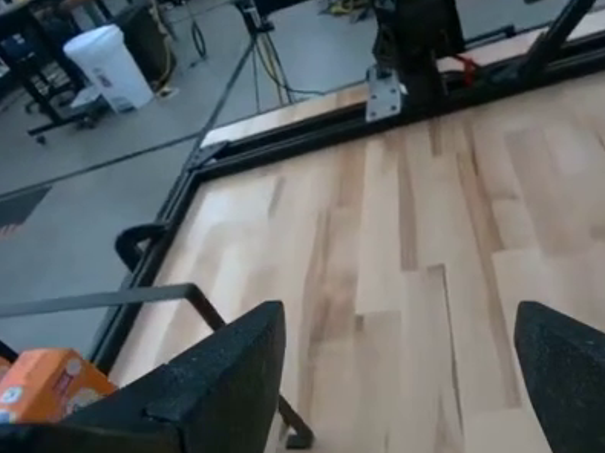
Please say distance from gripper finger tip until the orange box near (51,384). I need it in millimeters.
approximately 258 millimeters
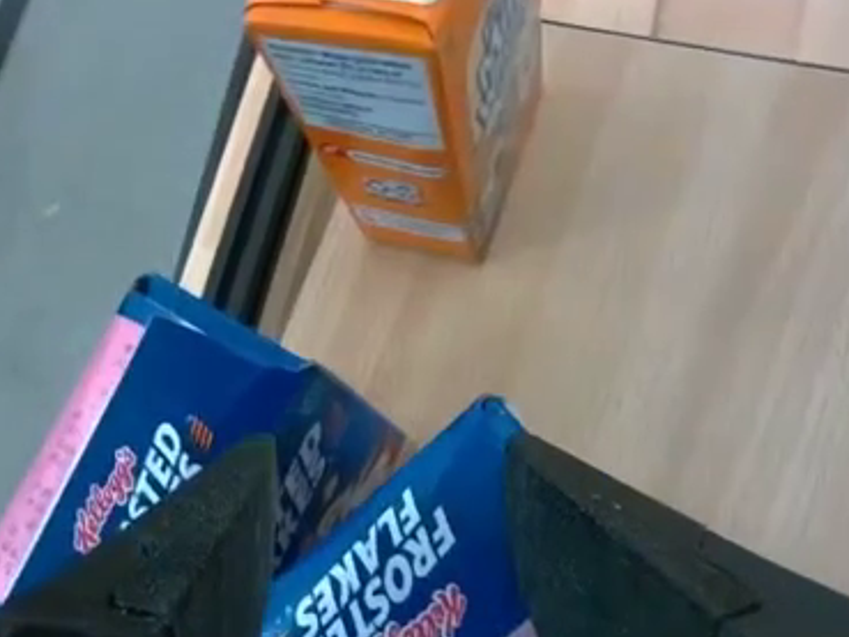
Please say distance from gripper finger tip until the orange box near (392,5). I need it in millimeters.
approximately 87 millimeters
